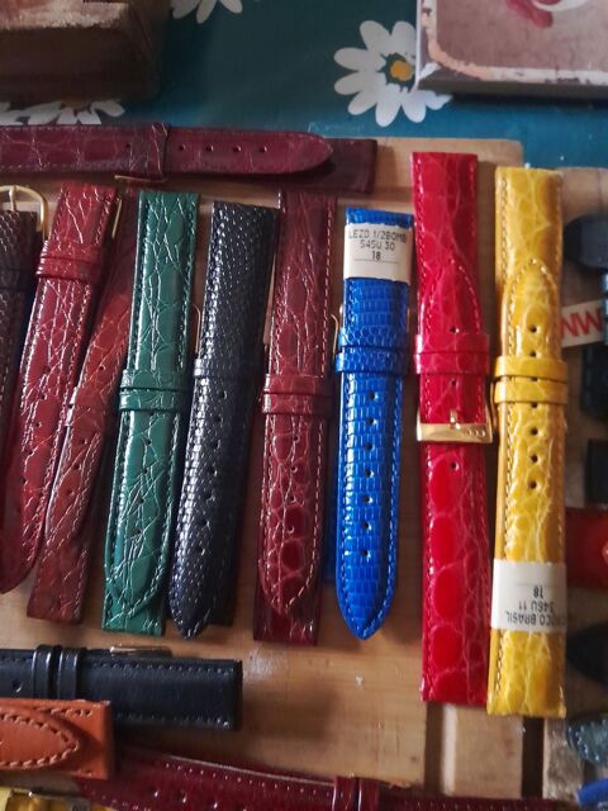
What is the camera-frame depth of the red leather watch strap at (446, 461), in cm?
16.2
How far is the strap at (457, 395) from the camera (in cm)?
16.2
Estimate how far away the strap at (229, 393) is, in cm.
16.2
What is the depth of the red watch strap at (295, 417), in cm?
16.2
